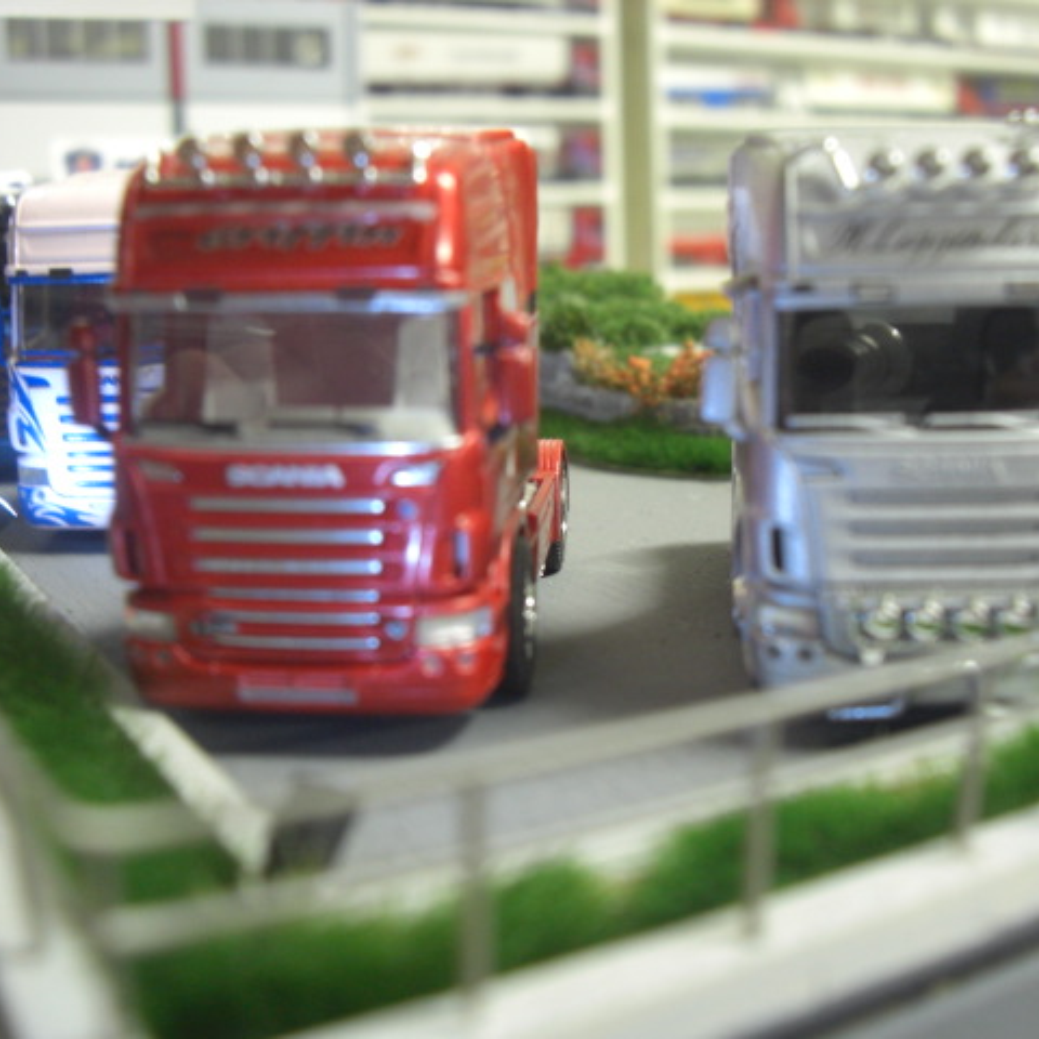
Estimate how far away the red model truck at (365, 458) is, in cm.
23.3
